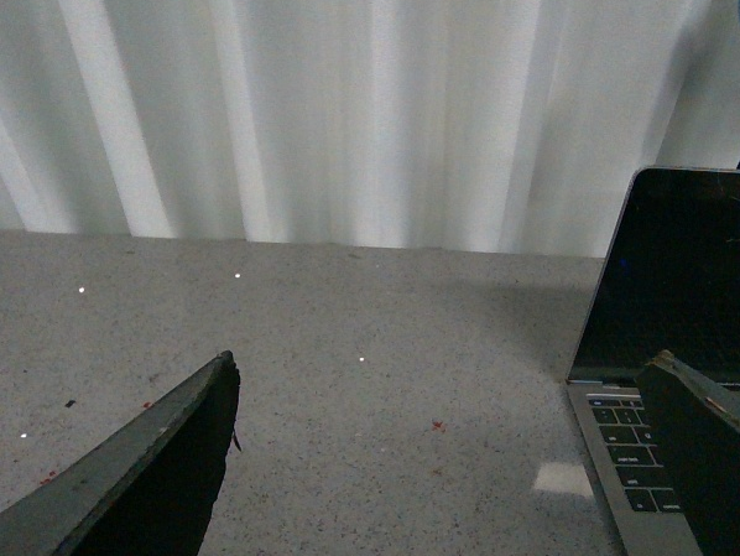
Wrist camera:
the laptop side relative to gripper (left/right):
Right
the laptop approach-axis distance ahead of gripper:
237 mm
